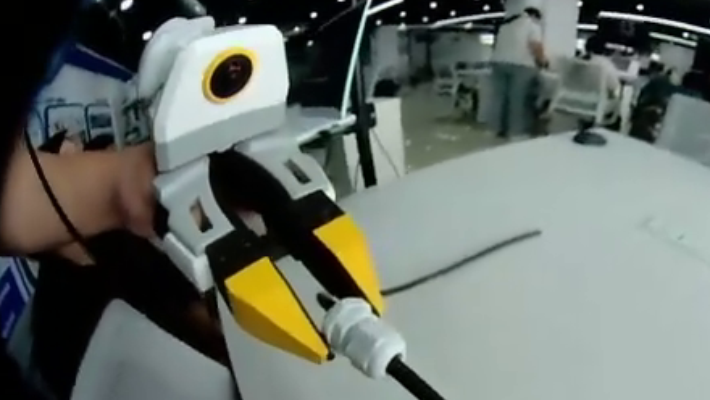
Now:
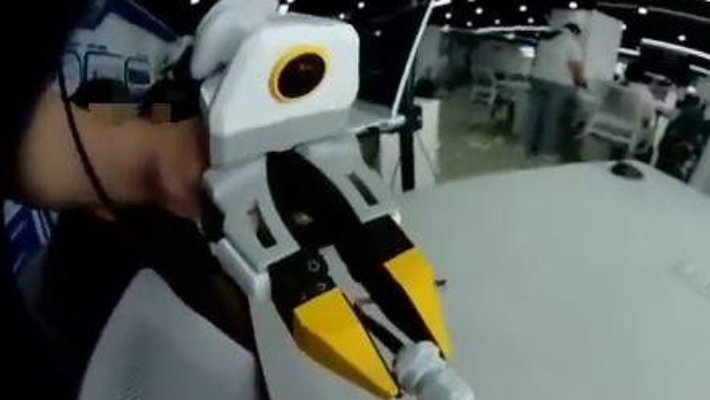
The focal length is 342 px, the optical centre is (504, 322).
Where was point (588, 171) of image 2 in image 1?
[550, 143]
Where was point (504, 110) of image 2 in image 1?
[468, 99]
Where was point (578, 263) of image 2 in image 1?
[543, 232]
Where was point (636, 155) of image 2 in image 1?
[604, 125]
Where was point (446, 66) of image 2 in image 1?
[406, 64]
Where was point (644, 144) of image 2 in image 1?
[612, 114]
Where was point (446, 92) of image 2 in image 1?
[408, 89]
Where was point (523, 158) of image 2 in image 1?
[491, 143]
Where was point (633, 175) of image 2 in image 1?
[597, 141]
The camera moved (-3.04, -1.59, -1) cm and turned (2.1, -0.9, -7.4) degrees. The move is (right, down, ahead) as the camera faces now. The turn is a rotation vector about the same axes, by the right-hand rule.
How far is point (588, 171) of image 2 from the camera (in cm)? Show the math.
Match in image 1: (550, 143)
Lens distortion: too large to triangulate
Depth by eye ≈ 84.9 cm
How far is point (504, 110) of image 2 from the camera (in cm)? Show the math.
Match in image 1: (468, 99)
Lens distortion: too large to triangulate
Depth by eye ≈ 384.0 cm
